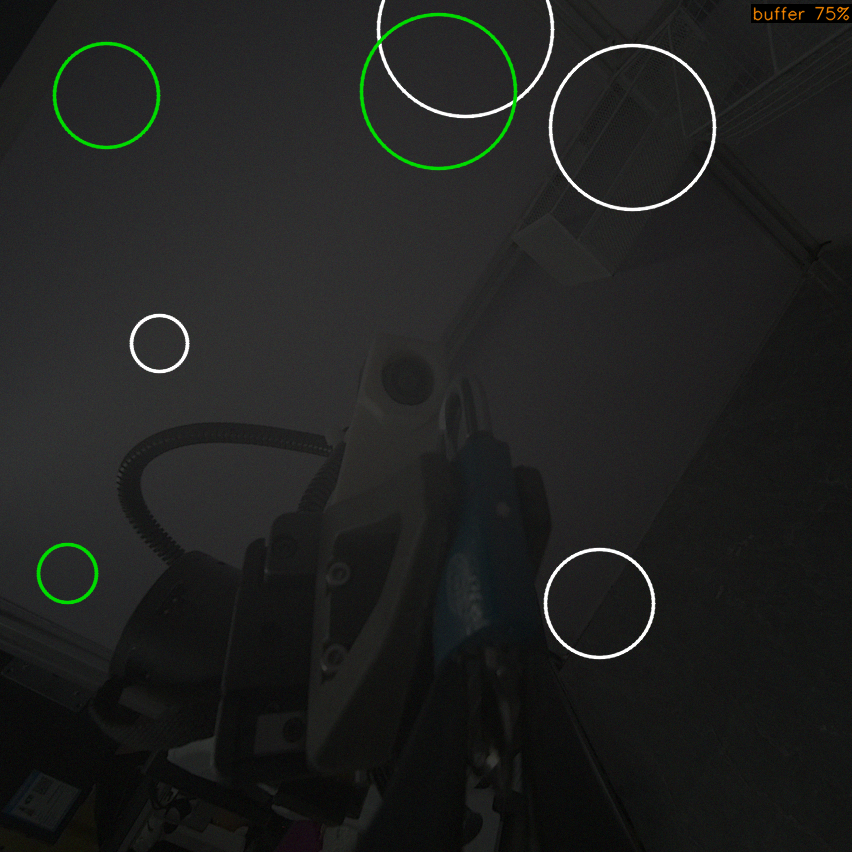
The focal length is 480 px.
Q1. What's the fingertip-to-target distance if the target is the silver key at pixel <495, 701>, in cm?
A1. 1.1 centimetres.

